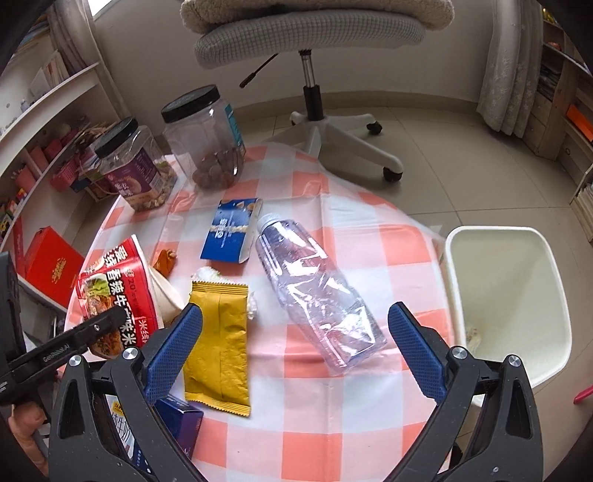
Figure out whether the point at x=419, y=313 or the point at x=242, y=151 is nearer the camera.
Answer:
The point at x=419, y=313
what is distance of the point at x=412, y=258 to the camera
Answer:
235 mm
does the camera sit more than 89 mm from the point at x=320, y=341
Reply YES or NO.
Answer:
YES
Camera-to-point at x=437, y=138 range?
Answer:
779 mm
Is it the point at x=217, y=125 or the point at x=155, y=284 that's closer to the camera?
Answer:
The point at x=155, y=284
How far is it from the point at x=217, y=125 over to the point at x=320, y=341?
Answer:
298 mm
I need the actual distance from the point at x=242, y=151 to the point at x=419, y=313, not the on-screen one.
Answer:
357 mm
